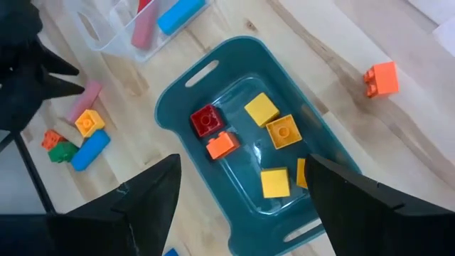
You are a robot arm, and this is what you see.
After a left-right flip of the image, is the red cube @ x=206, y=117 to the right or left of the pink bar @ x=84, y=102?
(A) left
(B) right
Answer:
A
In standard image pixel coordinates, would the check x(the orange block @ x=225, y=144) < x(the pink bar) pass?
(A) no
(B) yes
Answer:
A
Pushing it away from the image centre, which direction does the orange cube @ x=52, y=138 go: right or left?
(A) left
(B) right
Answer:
A
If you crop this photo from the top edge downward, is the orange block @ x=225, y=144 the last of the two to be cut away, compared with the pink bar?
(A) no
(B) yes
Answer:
B
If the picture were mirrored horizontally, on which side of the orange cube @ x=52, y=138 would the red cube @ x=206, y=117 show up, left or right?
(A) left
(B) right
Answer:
A
